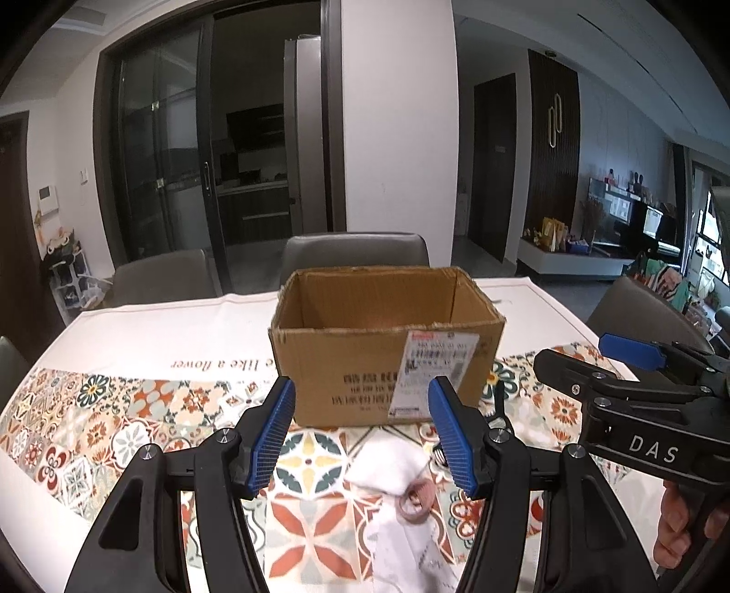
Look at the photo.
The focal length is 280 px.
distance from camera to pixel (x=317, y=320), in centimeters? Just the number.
40.7
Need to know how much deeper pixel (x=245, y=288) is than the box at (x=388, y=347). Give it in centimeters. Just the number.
193.5
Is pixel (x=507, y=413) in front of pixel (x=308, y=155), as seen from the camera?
Yep
